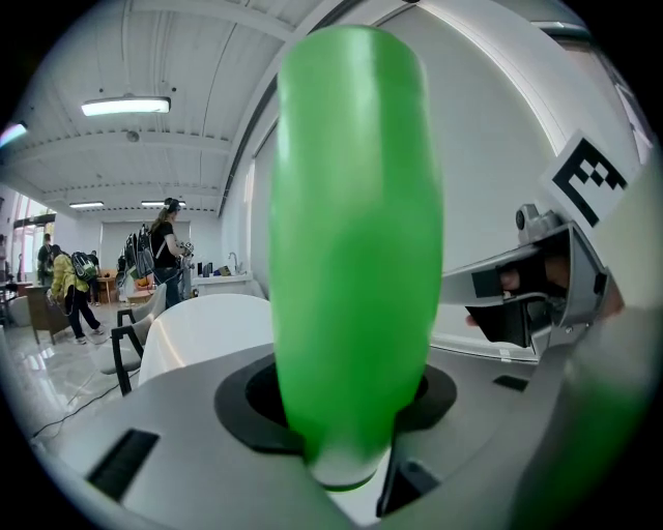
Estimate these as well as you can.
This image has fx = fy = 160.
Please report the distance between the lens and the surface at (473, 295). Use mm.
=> ~95 mm
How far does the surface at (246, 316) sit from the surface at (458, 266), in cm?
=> ~98 cm
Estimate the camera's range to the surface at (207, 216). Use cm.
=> ~406 cm
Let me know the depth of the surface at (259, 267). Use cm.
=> ~168 cm
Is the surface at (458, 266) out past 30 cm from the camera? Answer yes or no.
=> yes
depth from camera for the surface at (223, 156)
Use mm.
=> ~2129 mm
